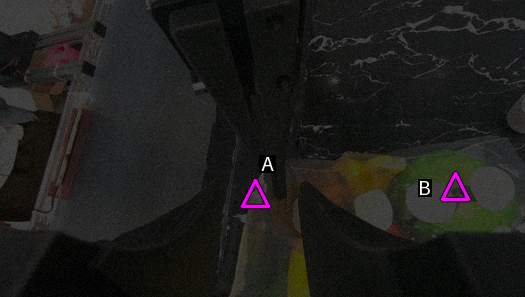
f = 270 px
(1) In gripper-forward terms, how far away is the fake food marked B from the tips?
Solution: Approx. 1.5 cm.
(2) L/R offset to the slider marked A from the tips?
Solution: Left by 0.2 cm.
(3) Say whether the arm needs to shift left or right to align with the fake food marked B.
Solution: Right.
